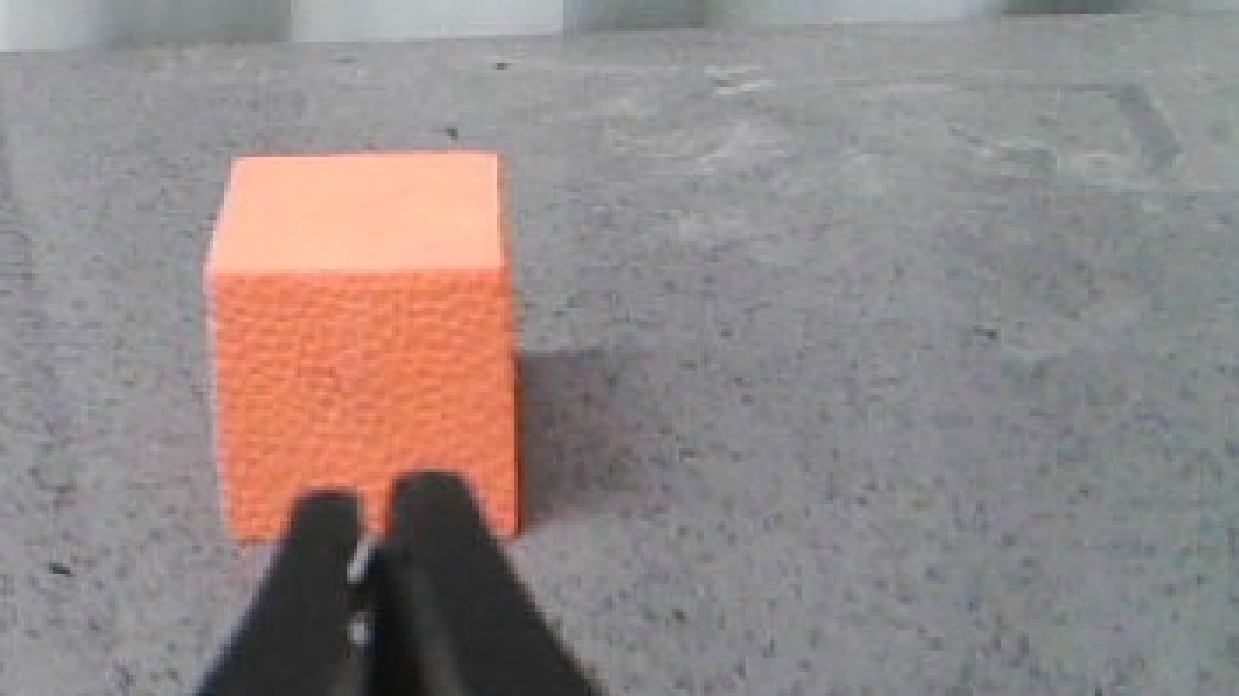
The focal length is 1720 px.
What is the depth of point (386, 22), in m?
0.688
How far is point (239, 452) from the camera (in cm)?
33.9
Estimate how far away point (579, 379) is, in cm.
40.6
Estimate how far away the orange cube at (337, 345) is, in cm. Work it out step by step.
True size ≈ 5.7 cm
Edge pixels: (216, 348), (514, 341)
Apparent size = √((514 − 216)² + (348 − 341)²) = 298 px
Depth = focal length × true size / apparent size = 1720 × 5.7 / 298 = 32.9 cm
